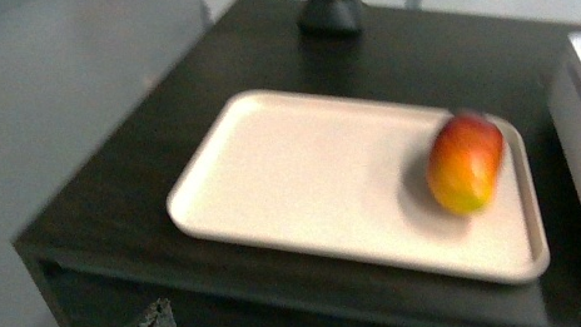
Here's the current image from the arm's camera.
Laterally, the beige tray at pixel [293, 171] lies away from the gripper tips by 0.039 meters to the left.
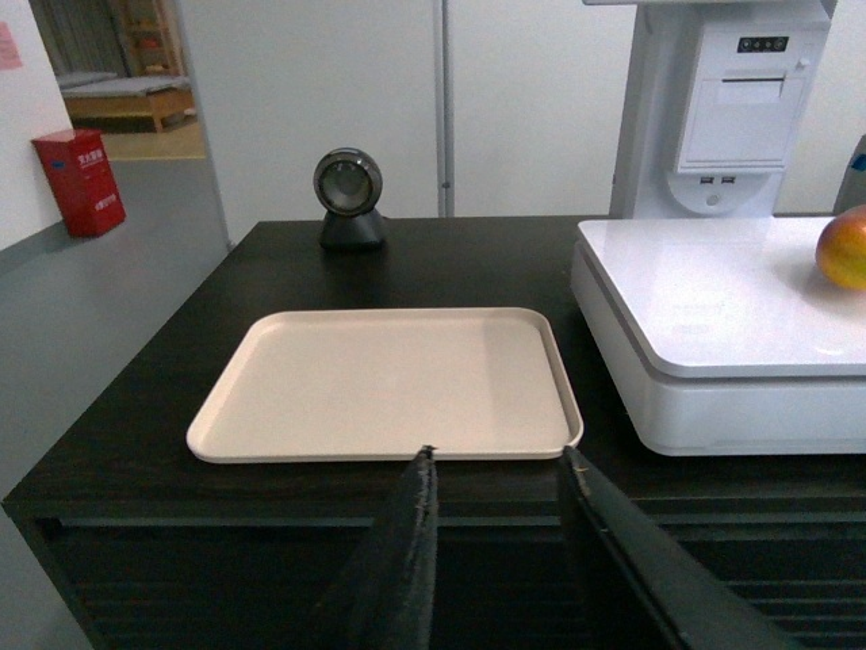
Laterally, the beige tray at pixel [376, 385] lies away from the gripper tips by 0.068 meters to the left.
